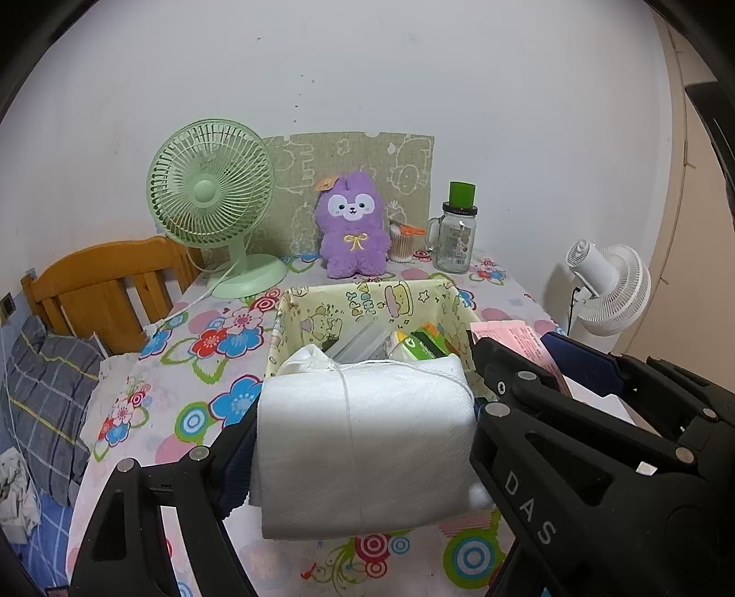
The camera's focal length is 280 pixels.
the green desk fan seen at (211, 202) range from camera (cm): 34.3
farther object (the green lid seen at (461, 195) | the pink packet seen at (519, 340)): green lid
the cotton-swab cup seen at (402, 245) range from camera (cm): 58.7
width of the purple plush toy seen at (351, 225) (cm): 12.7
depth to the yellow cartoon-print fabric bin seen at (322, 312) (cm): 31.9
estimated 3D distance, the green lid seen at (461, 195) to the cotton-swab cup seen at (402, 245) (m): 0.168
